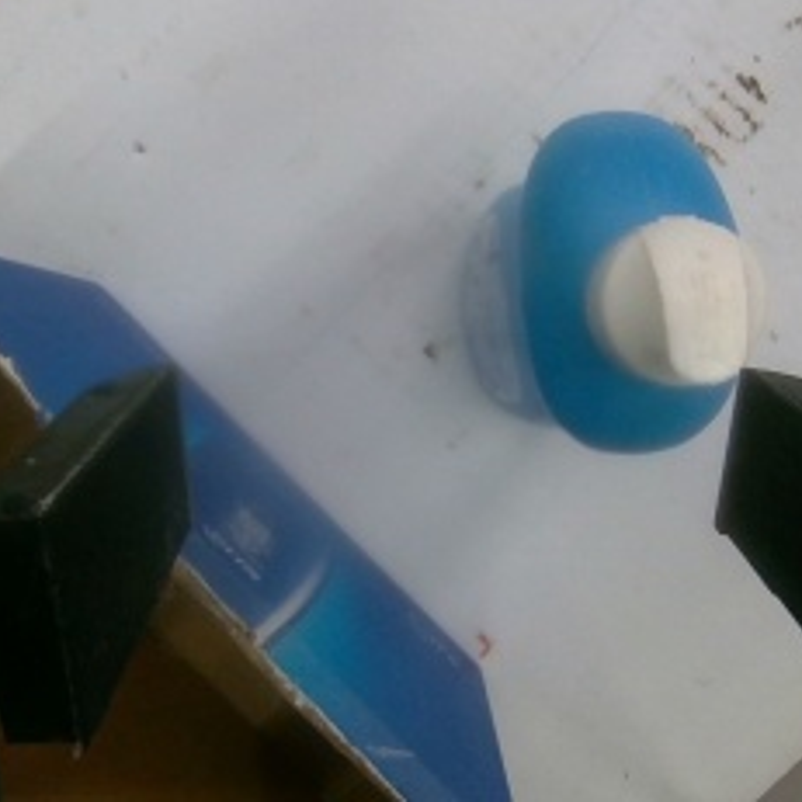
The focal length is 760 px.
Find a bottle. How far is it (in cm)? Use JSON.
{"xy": [612, 282], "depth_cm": 14.8}
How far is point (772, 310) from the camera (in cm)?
33.3
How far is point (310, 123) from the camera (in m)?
0.328
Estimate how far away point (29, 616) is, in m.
0.070
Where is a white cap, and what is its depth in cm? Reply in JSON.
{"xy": [675, 307], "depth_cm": 13.8}
